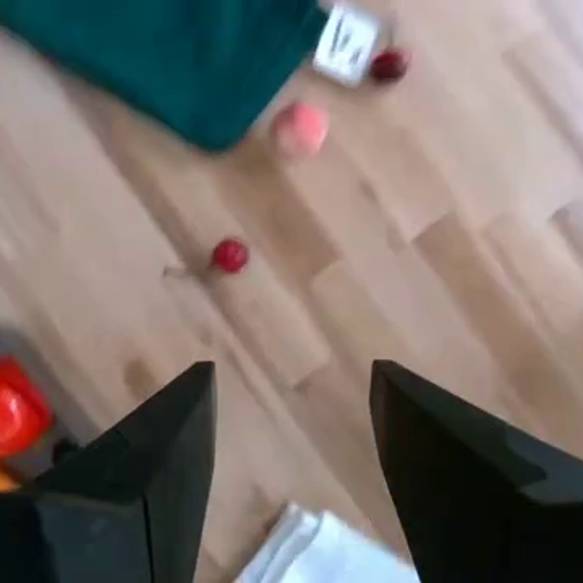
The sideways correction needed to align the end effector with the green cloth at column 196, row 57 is 0.05 m to the left.
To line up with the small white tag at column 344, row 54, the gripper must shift right.
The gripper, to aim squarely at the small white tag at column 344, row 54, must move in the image up.
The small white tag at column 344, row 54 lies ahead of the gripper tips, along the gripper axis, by 0.29 m.
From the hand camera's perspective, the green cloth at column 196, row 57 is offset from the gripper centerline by 0.08 m up.
